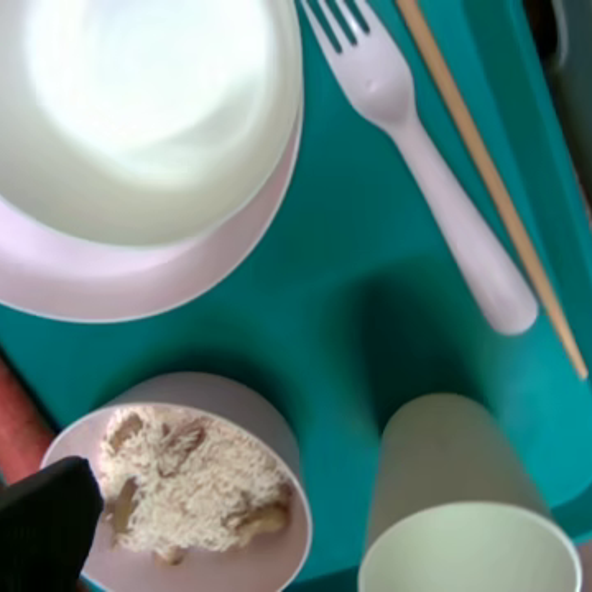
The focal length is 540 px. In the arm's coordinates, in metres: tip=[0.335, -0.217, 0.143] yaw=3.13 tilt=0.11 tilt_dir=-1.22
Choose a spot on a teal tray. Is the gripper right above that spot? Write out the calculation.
Teal tray: at (339, 323)
Where the gripper would land: (365, 259)
Offset right in the image ≈ -0.011 m
Offset up in the image ≈ -0.031 m
Image right, in the arm's axes = (cos(yaw), sin(yaw)) = (cos(3.13), sin(3.13)) = (-1.000, 0.012)
Image up, in the arm's axes = (-sin(yaw), cos(yaw)) = (-0.012, -1.000)
Move = offset right × image right + offset up × image up = -0.011 × (-1.000, 0.012) + (-0.031) × (-0.012, -1.000) = (0.011, 0.031) m
Goal = tip + move = (0.335, -0.217) + (0.011, 0.031) = (0.346, -0.186) m
Distance to move = √(0.011² + 0.031²) = 0.033 m
Lined up (within 0.02 m)? 0.033 ≥ 0.02, so no
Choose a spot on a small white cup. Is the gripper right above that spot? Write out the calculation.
Small white cup: at (477, 502)
Where the gripper would land: (365, 259)
Offset right in the image ≈ 0.040 m
Offset up in the image ≈ -0.057 m
Image right, in the arm's axes = (cos(yaw), sin(yaw)) = (cos(3.13), sin(3.13)) = (-1.000, 0.012)
Image up, in the arm's axes = (-sin(yaw), cos(yaw)) = (-0.012, -1.000)
Move = offset right × image right + offset up × image up = 0.040 × (-1.000, 0.012) + (-0.057) × (-0.012, -1.000) = (-0.039, 0.057) m
Goal = tip + move = (0.335, -0.217) + (-0.039, 0.057) = (0.296, -0.160) m
Distance to move = √((-0.039)² + 0.057²) = 0.069 m
Lined up (within 0.02 m)? 0.069 ≥ 0.02, so no
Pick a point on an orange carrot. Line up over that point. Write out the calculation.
Orange carrot: at (17, 433)
Where the gripper would land: (365, 259)
Offset right in the image ≈ -0.161 m
Offset up in the image ≈ -0.083 m
Image right, in the arm's axes = (cos(yaw), sin(yaw)) = (cos(3.13), sin(3.13)) = (-1.000, 0.012)
Image up, in the arm's axes = (-sin(yaw), cos(yaw)) = (-0.012, -1.000)
Move = offset right × image right + offset up × image up = -0.161 × (-1.000, 0.012) + (-0.083) × (-0.012, -1.000) = (0.162, 0.081) m
Goal = tip + move = (0.335, -0.217) + (0.162, 0.081) = (0.497, -0.136) m
Distance to move = √(0.162² + 0.081²) = 0.181 m
Lined up before the move (within 0.02 m)? 0.181 ≥ 0.02, so no
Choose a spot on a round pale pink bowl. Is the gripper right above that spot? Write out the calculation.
Round pale pink bowl: at (259, 568)
Where the gripper would land: (365, 259)
Offset right in the image ≈ -0.047 m
Offset up in the image ≈ -0.147 m
Image right, in the arm's axes = (cos(yaw), sin(yaw)) = (cos(3.13), sin(3.13)) = (-1.000, 0.012)
Image up, in the arm's axes = (-sin(yaw), cos(yaw)) = (-0.012, -1.000)
Move = offset right × image right + offset up × image up = -0.047 × (-1.000, 0.012) + (-0.147) × (-0.012, -1.000) = (0.049, 0.146) m
Goal = tip + move = (0.335, -0.217) + (0.049, 0.146) = (0.384, -0.071) m
Distance to move = √(0.049² + 0.146²) = 0.154 m
Lined up (within 0.02 m)? 0.154 ≥ 0.02, so no
